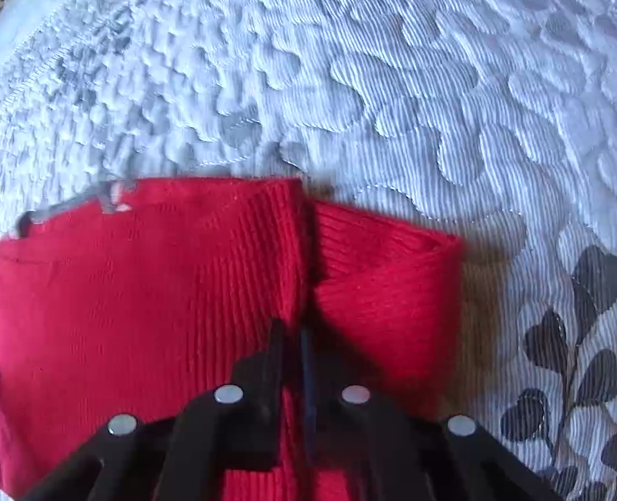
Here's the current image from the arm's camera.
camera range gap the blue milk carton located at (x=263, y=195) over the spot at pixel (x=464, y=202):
No blue milk carton in this image.
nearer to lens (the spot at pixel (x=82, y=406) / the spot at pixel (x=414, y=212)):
The spot at pixel (x=414, y=212).
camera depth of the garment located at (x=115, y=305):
15.0 centimeters.
